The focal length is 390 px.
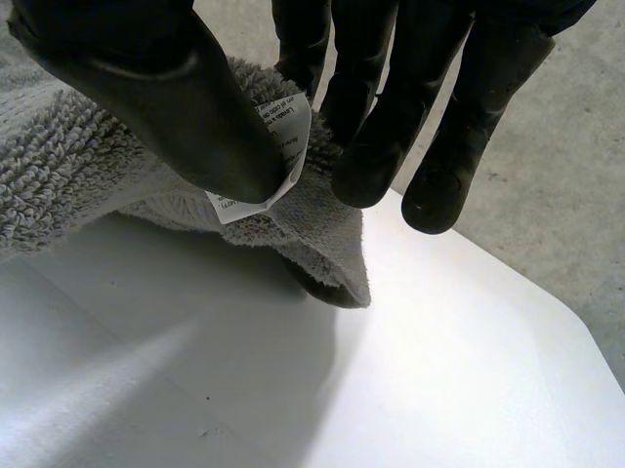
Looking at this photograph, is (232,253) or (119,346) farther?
(232,253)

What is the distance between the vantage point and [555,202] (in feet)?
1.905

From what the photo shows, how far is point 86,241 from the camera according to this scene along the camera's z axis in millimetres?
222

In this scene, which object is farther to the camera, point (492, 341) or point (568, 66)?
point (568, 66)

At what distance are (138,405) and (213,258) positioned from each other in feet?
0.397

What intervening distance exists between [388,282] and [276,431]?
209 millimetres

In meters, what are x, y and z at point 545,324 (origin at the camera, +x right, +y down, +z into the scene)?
(0.306, 0.121, 0.494)

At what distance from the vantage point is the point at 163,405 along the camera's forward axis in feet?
0.550

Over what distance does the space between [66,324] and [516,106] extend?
0.612 meters

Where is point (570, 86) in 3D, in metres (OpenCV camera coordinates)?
(0.365, -0.202, 0.532)

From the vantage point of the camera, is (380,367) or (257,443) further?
(380,367)

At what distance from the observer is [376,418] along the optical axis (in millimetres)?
223

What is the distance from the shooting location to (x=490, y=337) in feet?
1.242

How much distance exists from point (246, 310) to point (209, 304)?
24 millimetres

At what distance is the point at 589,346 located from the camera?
51.0 cm

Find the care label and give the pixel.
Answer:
(292,133)

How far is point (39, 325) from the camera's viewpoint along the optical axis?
16.9cm

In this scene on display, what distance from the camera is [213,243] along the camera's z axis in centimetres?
28.6
